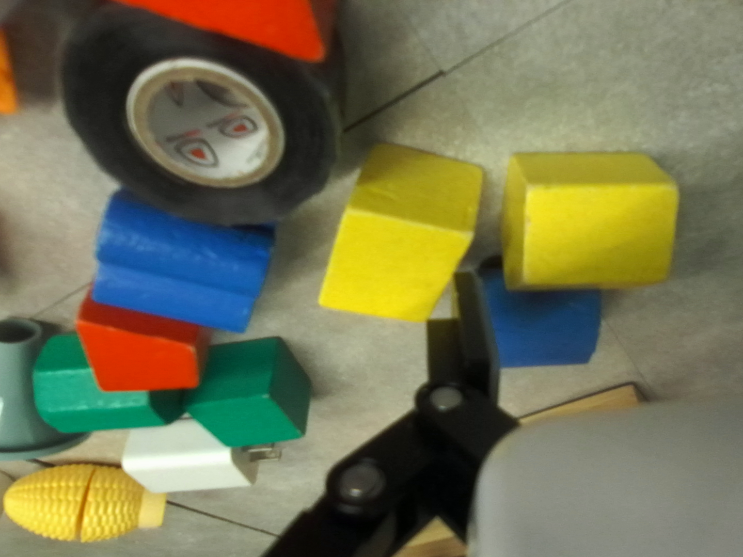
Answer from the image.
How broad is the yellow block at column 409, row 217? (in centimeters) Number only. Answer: 3.3
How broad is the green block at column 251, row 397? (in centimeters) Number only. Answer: 5.1
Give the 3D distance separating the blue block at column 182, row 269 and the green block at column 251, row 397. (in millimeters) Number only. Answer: 84
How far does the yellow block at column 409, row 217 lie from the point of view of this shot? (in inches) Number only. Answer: 5.4
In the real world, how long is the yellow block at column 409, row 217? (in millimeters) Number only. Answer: 49
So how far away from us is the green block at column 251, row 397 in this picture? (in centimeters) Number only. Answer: 21.1
